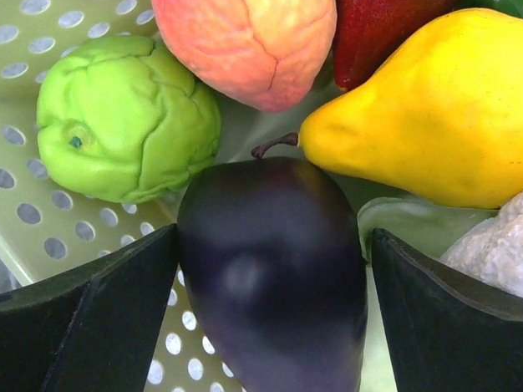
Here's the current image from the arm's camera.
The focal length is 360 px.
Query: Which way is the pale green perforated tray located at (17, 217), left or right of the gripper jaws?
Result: Left.
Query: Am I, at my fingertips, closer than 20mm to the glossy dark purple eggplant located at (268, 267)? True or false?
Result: False.
